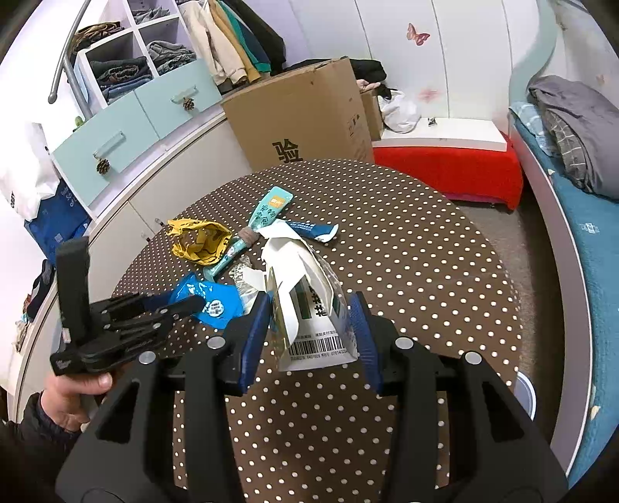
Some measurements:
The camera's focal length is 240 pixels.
- need distance the torn white carton at [306, 271] to the blue bag at [221, 305]
- 14.3 cm
- need distance the surface at [412, 90] to the red bench at [445, 170]
- 50.4 cm
- need distance the surface at [222, 324] to the surface at [266, 419]
- 10.2 cm
- need distance the surface at [480, 318] to the surface at [159, 298]
- 30.7 cm
- need distance the surface at [179, 94] to the surface at [186, 323]
- 91.0 cm
- The red bench at [445, 170] or the blue bag at [221, 305]: which one is nearer the camera?
- the blue bag
- Of the surface at [186, 323] and the surface at [480, 318], which one is farther from the camera?
- the surface at [186, 323]
- Which is further off, the torn white carton at [306, 271] or the surface at [179, 94]?
- the surface at [179, 94]
